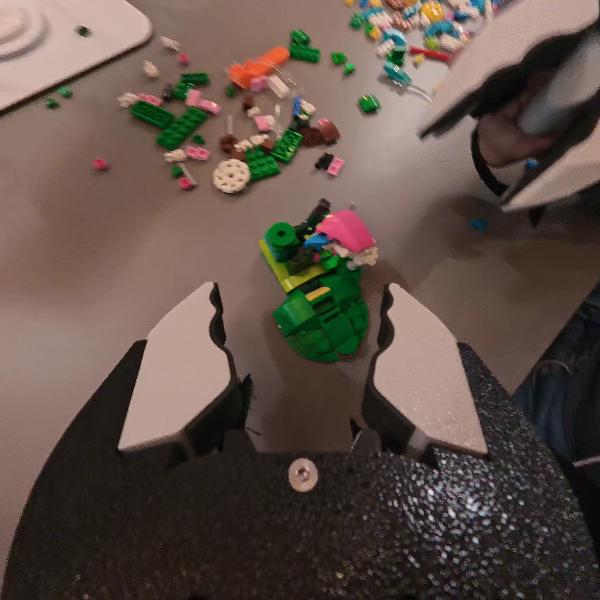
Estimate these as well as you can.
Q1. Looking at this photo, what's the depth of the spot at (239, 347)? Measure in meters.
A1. 0.17

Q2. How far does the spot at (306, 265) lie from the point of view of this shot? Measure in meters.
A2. 0.17

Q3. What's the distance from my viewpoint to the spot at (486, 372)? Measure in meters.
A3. 0.08

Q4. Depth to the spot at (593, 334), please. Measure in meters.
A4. 0.28

